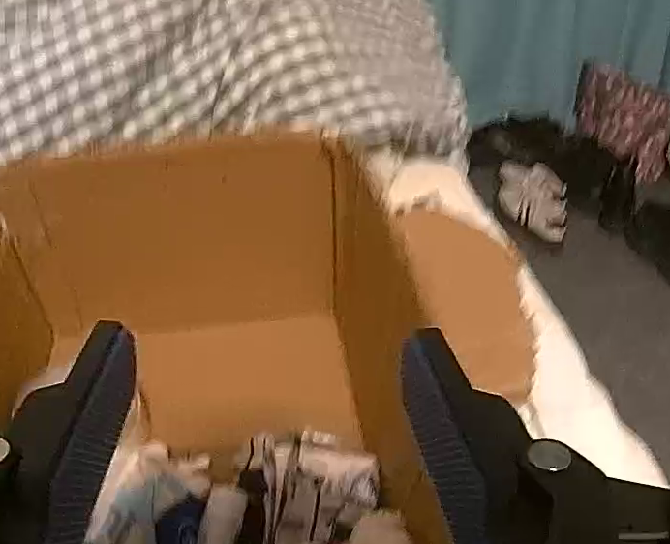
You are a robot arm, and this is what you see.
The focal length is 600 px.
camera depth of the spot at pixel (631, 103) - 1612 mm
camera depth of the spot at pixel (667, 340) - 1214 mm
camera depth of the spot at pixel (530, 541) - 74 mm
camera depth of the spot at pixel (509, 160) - 1682 mm
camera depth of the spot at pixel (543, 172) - 1573 mm
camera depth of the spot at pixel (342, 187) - 348 mm
